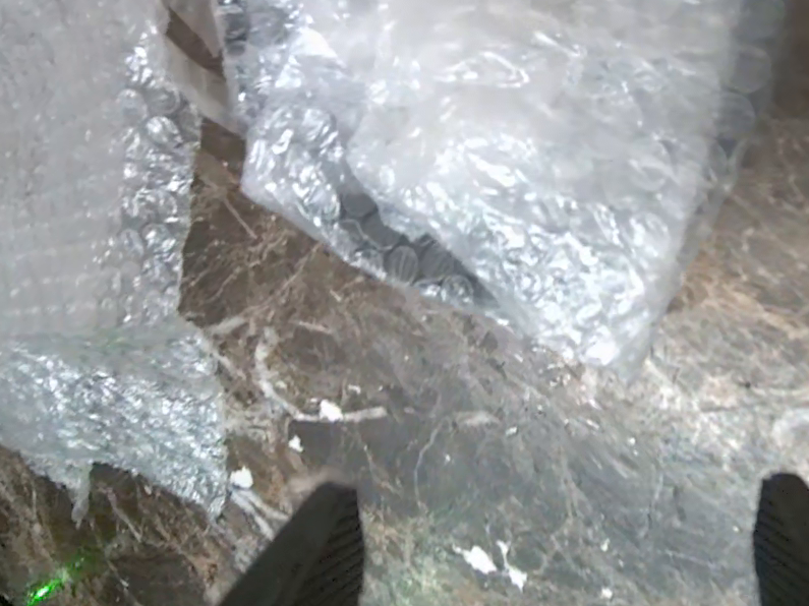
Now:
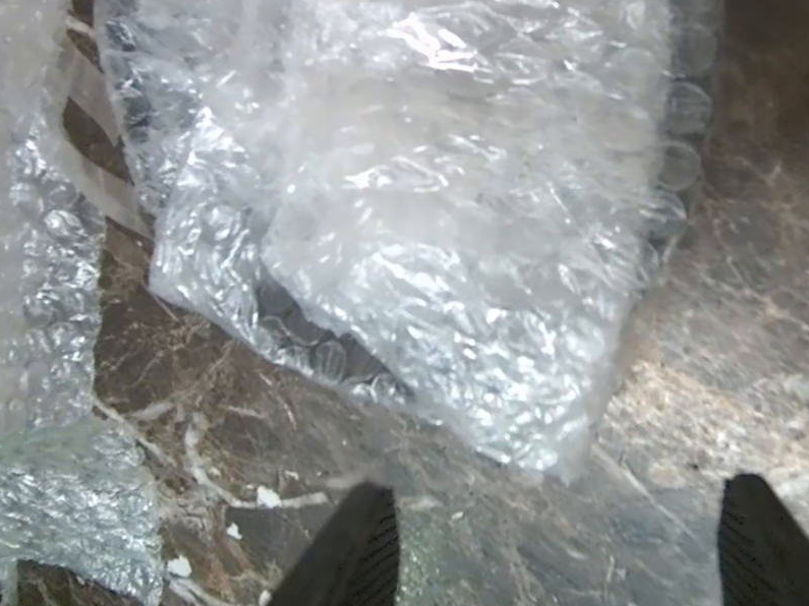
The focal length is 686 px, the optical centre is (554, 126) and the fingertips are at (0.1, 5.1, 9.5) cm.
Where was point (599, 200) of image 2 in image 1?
[672, 102]
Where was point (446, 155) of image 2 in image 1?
[530, 52]
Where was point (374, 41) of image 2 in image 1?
out of view
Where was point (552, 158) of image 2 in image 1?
[628, 57]
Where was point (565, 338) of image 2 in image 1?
[633, 232]
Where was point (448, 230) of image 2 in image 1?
[526, 128]
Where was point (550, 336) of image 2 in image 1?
[618, 229]
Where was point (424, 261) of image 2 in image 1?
[504, 153]
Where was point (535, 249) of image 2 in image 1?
[608, 146]
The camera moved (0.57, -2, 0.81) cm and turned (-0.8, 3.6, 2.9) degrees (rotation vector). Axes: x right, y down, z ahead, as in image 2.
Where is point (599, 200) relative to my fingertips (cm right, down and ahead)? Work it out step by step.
In image 1: (672, 102)
Lens distortion: small
Without the rotation = (672, 102) rotated by (0.8, -3.6, -2.9) degrees = (627, 88)
Parallax in y = 88 - 200 = -112 px
Pixels from centre = 88 - 126 = -38 px
Depth = (focal length · move down - pixels from centre · move ahead) / parallax = (686 · (-2) - (-38) · 0.81) / (-112) = (-1372 - (-30.78)) / (-112) = -1341.22 / (-112) = 12.0 cm
Right of the camera = (x - centre x) · depth / focal length = (599 - 554) · 12.0 / 686 = 0.8 cm
Down from the camera = (y - centre y) · depth / focal length = (200 - 126) · 12.0 / 686 = 1.3 cm
Offset = (right, down, depth) - fingertips = (0.8, 1.3, 12.0) - (0.1, 5.1, 9.5) = (0.7, -3.8, 2.5) cm
Between the fingers? no
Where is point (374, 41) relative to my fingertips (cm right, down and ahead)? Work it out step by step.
In image 1: out of view, so can't triangulate
Estimated depth ≈ 13.2 cm
Right of the camera = (x - centre x) · depth / focal length = (374 - 554) · 13.2 / 686 = -3.5 cm
Down from the camera = (y - centre y) · depth / focal length = (41 - 126) · 13.2 / 686 = -1.6 cm
Offset = (right, down, depth) - fingertips = (-3.5, -1.6, 13.2) - (0.1, 5.1, 9.5) = (-3.6, -6.7, 3.7) cm
Between the fingers? no
